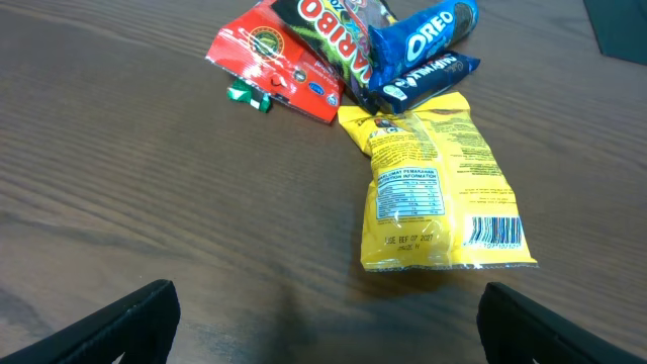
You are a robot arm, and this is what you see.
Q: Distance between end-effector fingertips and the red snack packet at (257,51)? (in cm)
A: about 22.5 cm
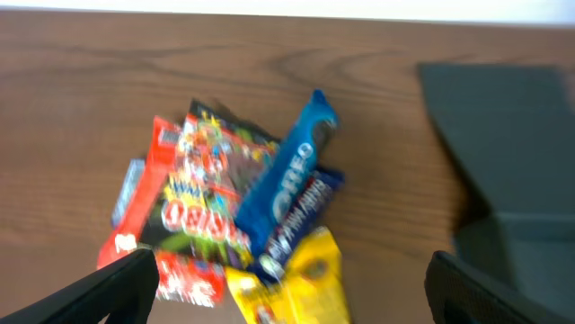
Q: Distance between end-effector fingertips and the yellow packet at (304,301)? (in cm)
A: about 18.9 cm
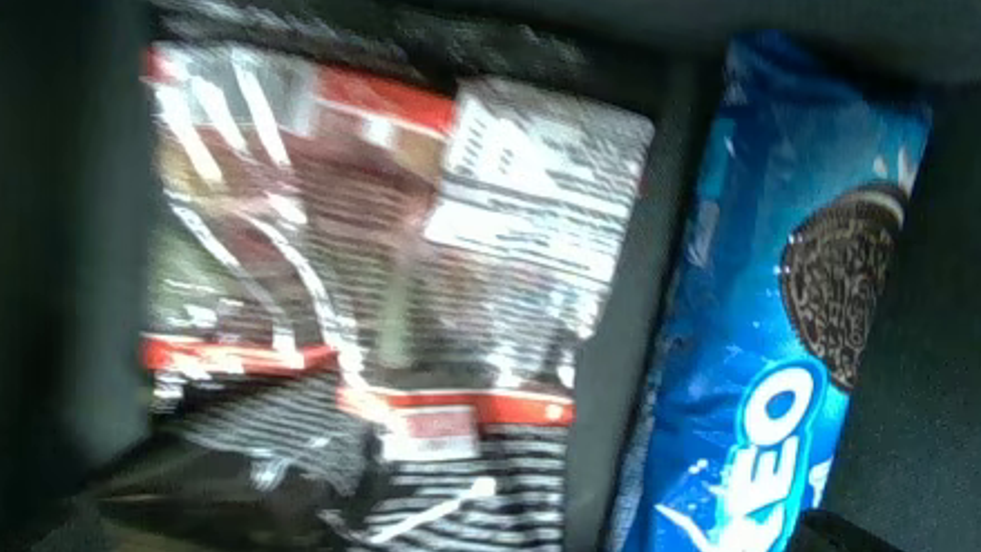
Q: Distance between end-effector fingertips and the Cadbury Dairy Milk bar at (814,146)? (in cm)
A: about 10.8 cm
